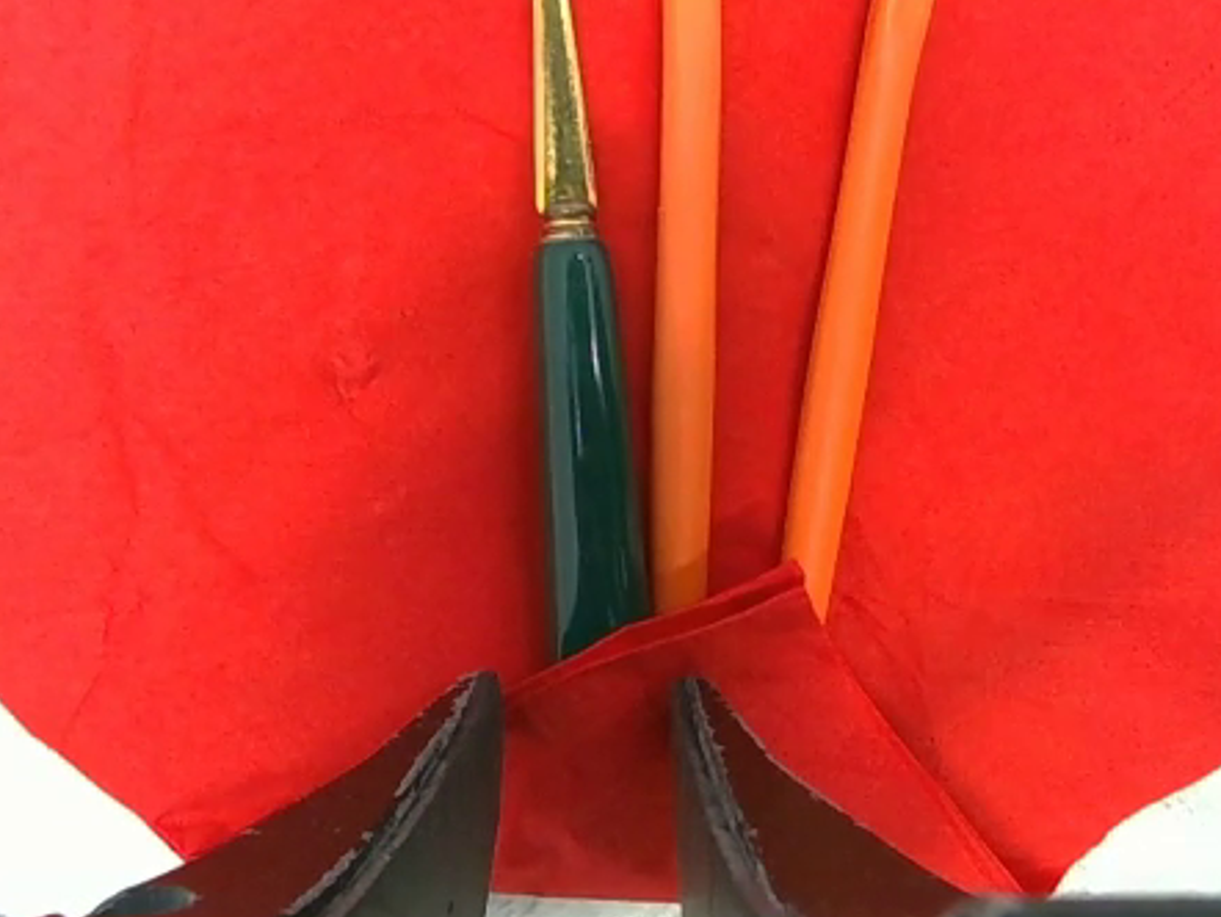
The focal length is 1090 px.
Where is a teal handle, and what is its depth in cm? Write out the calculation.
Location: (598, 581)
Opposite edges: (577, 239), (602, 636)
Apparent size = sqrt((602 - 577)^2 + (636 - 239)^2) = 398 px
Real size ≈ 5.2 cm
Distance from the camera = focal length * real size / apparent size = 1090 * 5.2 / 398 = 14.2 cm
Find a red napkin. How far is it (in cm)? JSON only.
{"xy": [145, 285], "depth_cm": 13.8}
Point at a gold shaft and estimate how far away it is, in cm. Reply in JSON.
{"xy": [562, 125], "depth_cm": 13.8}
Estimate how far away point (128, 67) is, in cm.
13.3
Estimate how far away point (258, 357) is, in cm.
14.2
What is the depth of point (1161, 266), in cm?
15.8
